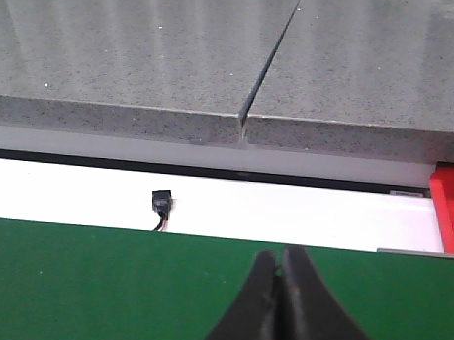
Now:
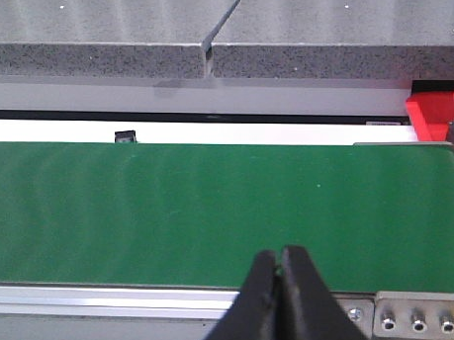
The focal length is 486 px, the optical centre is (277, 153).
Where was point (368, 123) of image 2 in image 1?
[392, 191]
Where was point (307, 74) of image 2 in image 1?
[336, 148]
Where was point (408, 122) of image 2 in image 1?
[431, 196]
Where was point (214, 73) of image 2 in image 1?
[248, 140]
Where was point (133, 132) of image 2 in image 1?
[169, 192]
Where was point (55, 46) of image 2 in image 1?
[102, 107]
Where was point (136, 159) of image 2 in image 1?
[175, 253]
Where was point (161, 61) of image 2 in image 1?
[199, 127]
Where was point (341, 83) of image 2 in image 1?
[369, 155]
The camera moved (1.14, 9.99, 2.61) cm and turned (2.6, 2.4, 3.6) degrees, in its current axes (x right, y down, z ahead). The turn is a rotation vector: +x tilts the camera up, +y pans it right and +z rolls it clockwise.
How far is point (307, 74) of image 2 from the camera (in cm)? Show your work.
In image 1: (336, 148)
Lens distortion: small
Without the rotation = (336, 148) rotated by (-2.6, -2.4, -3.6) degrees = (316, 167)
Disparity in y = 167 - 74 = 93 px
Pixels from centre = 167 - 153 = 14 px
Depth = (focal length * move down - pixels from centre * move ahead) / disparity = (486 * 9.99 - 14 * 2.61) / 93 = (4855.14 - 36.54) / 93 = 4818.6 / 93 = 51.8 cm
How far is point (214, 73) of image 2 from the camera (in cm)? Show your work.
In image 1: (248, 140)
Lens distortion: small
Without the rotation = (248, 140) rotated by (-2.6, -2.4, -3.6) degrees = (227, 165)
Disparity in y = 165 - 73 = 92 px
Pixels from centre = 165 - 153 = 12 px
Depth = (focal length * move down - pixels from centre * move ahead) / disparity = (486 * 9.99 - 12 * 2.61) / 92 = (4855.14 - 31.32) / 92 = 4823.82 / 92 = 52.4 cm
